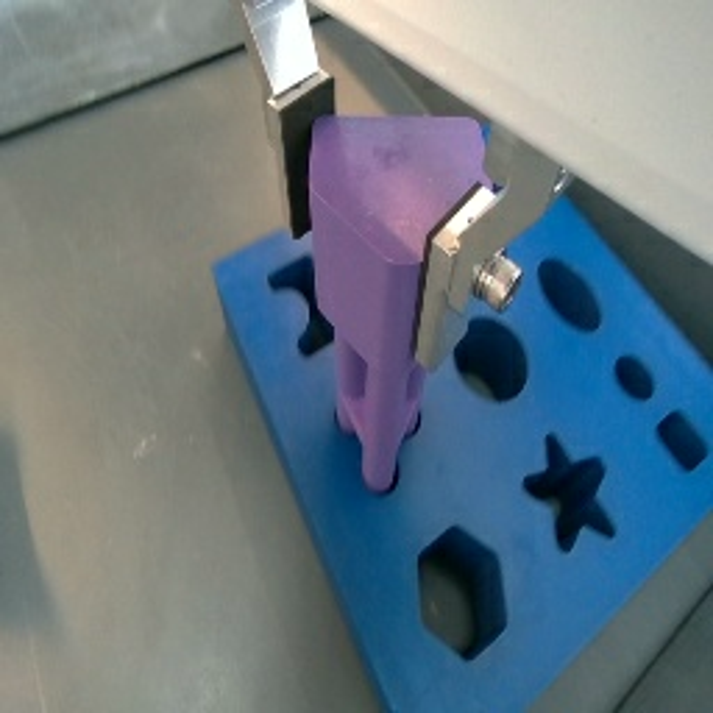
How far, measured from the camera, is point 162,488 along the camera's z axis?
0.258 m

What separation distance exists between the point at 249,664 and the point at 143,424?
0.127 meters

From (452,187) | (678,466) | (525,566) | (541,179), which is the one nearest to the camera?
(541,179)

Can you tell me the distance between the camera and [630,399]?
237 mm

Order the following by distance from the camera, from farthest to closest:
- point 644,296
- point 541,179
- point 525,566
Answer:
point 644,296 → point 525,566 → point 541,179

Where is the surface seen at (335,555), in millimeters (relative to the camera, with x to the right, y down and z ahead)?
(-6, 69, 199)

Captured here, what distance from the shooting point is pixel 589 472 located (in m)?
0.229

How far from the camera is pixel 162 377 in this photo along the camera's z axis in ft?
0.940

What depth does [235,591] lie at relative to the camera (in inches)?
9.36

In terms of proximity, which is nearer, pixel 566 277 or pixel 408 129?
pixel 408 129

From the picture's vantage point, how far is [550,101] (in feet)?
0.222

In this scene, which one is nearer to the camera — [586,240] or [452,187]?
[452,187]

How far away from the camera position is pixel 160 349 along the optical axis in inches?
11.60

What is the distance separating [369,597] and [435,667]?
0.035 metres

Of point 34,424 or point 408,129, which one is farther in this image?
point 34,424

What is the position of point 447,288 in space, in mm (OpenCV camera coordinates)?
(26, -13, 113)

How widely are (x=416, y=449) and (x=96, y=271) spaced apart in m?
0.255

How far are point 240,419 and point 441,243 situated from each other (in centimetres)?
19.9

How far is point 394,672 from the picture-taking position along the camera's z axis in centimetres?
18.2

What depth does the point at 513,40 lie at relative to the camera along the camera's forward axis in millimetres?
68

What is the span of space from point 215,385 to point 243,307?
2.24 inches

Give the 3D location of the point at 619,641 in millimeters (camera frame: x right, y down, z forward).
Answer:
(147, 116, 233)

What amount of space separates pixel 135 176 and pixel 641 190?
37.8 centimetres
